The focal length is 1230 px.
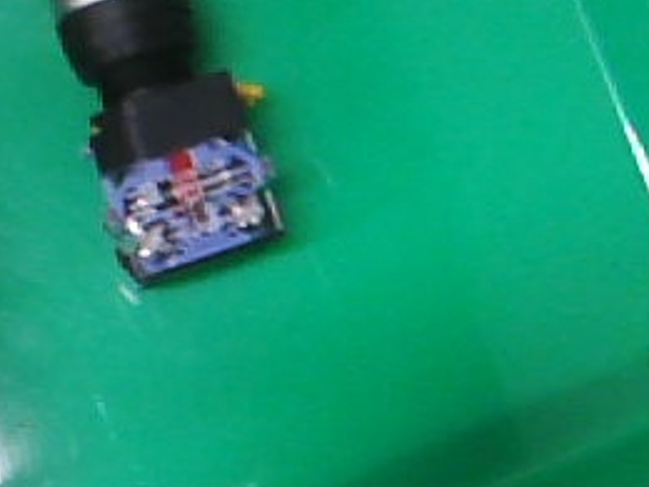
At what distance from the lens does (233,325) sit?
28.7cm

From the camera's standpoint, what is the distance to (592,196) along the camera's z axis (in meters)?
0.31

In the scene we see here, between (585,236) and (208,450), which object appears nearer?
(208,450)

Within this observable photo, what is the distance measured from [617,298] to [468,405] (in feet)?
0.15

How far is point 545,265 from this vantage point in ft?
0.99

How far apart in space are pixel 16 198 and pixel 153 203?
4.3 centimetres

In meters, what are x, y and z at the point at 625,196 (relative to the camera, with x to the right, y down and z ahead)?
(0.074, -0.011, 0.309)

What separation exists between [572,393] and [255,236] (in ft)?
0.30

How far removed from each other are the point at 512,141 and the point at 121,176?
10.1 cm

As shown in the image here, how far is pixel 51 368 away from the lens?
0.910 feet

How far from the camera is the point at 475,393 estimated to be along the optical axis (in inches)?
11.55

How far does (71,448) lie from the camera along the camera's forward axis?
0.28 metres

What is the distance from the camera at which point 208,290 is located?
28.8 cm

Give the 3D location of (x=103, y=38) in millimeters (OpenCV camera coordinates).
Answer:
(-47, -43, 264)

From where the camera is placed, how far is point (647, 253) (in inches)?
12.10

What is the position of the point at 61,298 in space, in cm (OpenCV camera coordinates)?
(-6.1, 1.3, 28.1)

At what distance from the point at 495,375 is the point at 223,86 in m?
0.10

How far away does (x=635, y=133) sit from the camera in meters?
0.31

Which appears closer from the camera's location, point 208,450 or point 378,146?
point 208,450

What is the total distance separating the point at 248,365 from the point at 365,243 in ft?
0.14
